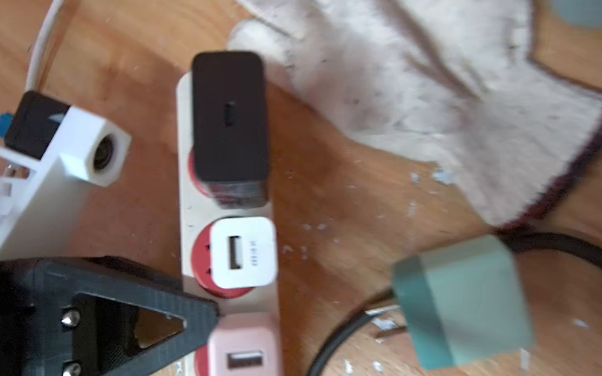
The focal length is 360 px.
grey-green plug in view: Yes
can see the white work glove: Yes
camera depth of the spot at 358,243: 8 in
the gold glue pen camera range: Not in frame
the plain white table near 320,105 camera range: No plain white table visible
distance from the spot at 51,121 to the spot at 455,351: 8 in
estimated depth of the black adapter: 5 in
